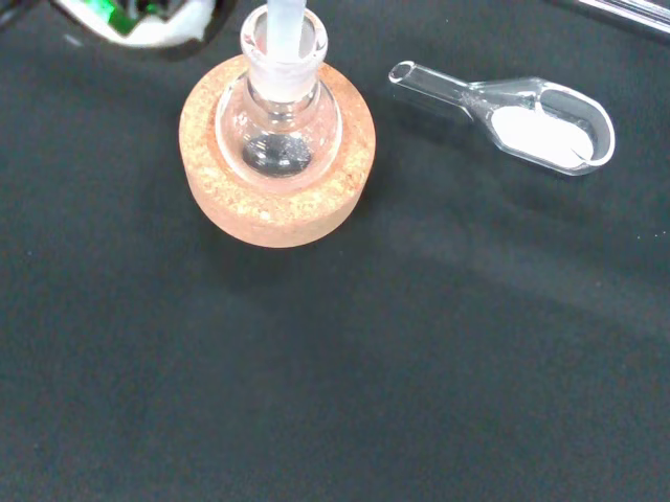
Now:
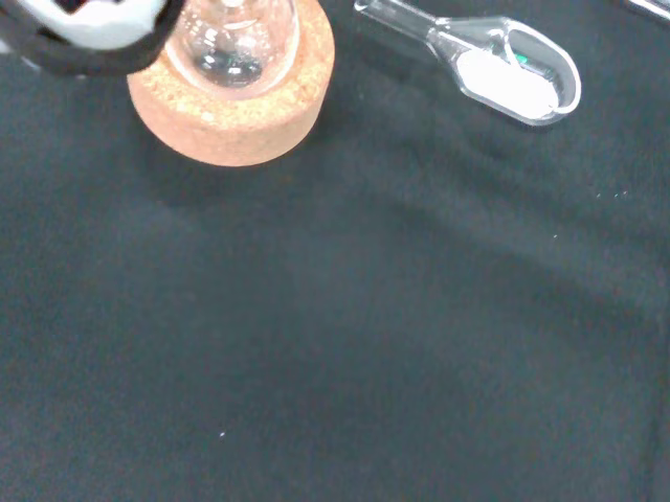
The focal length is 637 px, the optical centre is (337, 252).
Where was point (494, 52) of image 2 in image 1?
[528, 108]
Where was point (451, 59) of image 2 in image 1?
[486, 117]
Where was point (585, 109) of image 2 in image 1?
[620, 149]
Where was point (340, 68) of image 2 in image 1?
[380, 139]
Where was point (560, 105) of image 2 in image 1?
[595, 155]
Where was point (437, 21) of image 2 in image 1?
[470, 86]
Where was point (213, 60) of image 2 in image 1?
[264, 159]
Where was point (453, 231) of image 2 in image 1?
[500, 288]
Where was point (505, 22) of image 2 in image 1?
[538, 83]
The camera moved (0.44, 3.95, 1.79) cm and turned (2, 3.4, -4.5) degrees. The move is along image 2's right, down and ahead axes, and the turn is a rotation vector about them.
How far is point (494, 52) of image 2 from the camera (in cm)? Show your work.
Match in image 1: (528, 108)
Lens distortion: small
With the camera's turn undone = (528, 108) rotated by (-2, -3.4, 4.5) degrees = (496, 147)
Shift in y = 147 − 52 = 95 px
Pixels from centre = 147 − 252 = -105 px
Depth = (focal length × move down − pixels from centre × move ahead) ÷ shift = (637 × 3.95 − (-105) × 1.79) ÷ 95 = (2516.15 − (-187.95)) ÷ 95 = 2704.1 ÷ 95 = 28.5 cm
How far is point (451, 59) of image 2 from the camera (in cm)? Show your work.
Match in image 1: (486, 117)
Lens distortion: small
With the camera's turn undone = (486, 117) rotated by (-2, -3.4, 4.5) degrees = (455, 152)
Shift in y = 152 − 59 = 93 px
Pixels from centre = 152 − 252 = -100 px
Depth = (focal length × move down − pixels from centre × move ahead) ÷ shift = (637 × 3.95 − (-100) × 1.79) ÷ 93 = (2516.15 − (-179)) ÷ 93 = 2695.15 ÷ 93 = 29.0 cm
